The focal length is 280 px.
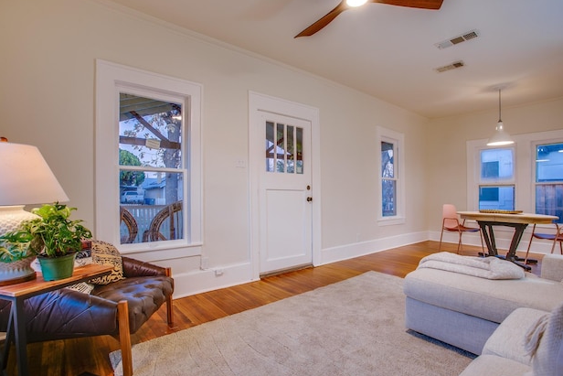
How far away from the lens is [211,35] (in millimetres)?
2972

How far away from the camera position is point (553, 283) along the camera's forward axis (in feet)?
5.90

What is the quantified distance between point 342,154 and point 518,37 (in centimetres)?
239

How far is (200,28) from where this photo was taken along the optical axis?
2856mm

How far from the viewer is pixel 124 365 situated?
153 centimetres

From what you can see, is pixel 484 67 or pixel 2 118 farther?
pixel 484 67

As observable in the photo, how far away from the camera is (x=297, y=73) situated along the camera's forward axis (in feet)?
12.6

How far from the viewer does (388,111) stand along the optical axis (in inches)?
207

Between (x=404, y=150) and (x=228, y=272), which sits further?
(x=404, y=150)

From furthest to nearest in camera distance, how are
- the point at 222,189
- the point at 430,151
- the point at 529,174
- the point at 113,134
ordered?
1. the point at 430,151
2. the point at 529,174
3. the point at 222,189
4. the point at 113,134

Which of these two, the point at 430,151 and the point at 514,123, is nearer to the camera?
the point at 514,123

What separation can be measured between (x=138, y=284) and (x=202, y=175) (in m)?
1.30

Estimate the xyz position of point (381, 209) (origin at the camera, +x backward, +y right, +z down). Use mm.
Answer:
(-5094, 1834, 383)

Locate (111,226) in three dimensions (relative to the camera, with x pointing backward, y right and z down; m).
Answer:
(-2.44, -1.47, 0.33)

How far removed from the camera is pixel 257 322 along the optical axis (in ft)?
7.22

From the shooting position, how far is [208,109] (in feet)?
9.91

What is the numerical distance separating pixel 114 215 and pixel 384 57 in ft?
11.3

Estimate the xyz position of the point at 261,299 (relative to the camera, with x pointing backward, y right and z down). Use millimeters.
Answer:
(-2710, -189, 1080)

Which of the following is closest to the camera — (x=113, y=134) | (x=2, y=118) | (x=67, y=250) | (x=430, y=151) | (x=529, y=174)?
(x=67, y=250)

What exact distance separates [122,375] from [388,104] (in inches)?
212

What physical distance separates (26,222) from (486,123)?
6869 millimetres

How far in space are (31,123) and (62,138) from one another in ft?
0.69

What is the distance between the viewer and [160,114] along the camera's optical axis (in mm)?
2852
